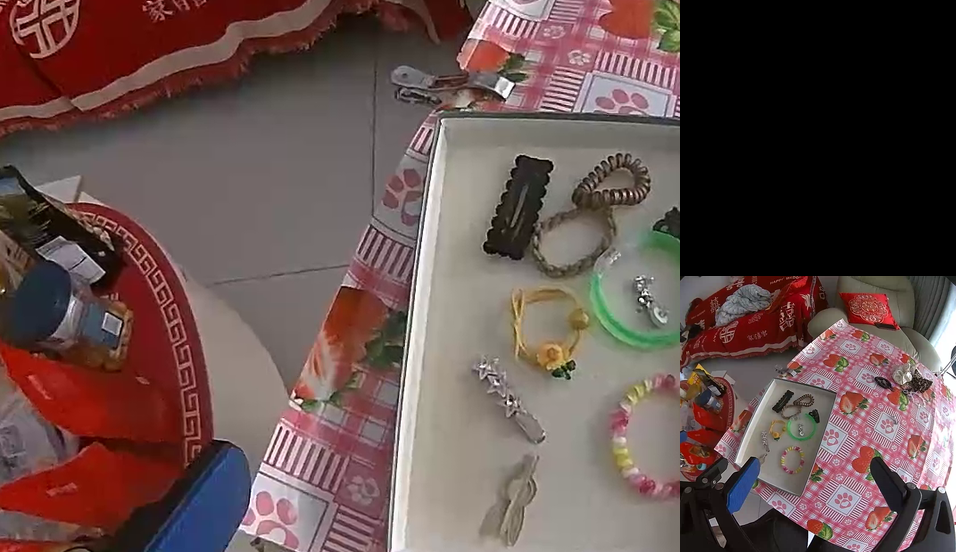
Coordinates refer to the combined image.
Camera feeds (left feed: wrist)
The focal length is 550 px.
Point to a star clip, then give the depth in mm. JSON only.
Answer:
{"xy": [507, 399], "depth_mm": 302}

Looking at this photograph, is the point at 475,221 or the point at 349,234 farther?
the point at 349,234

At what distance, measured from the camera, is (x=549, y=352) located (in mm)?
304

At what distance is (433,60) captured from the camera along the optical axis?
1098mm

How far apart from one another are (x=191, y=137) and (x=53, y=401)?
89.6 centimetres

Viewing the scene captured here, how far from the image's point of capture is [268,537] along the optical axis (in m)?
0.30

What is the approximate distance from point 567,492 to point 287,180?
3.024 ft

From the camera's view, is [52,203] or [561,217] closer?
[561,217]

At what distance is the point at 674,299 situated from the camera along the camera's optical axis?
11.55 inches

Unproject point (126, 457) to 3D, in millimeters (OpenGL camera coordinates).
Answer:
(-206, -163, -468)

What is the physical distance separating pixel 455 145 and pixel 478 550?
0.28 m

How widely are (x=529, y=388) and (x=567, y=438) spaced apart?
38mm

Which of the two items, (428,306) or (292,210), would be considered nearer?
(428,306)

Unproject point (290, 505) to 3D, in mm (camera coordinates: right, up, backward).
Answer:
(-35, -138, -314)

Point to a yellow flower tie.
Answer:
(546, 328)

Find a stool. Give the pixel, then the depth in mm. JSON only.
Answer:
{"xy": [240, 421], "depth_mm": 666}

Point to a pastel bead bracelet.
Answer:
[661,436]

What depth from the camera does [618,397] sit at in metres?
0.28

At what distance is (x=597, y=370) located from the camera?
295 millimetres

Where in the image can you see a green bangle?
(650, 289)

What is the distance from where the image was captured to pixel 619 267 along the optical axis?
31.3 cm

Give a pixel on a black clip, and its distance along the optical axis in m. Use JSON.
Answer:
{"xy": [516, 208], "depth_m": 0.347}

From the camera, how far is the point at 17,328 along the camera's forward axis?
564 mm
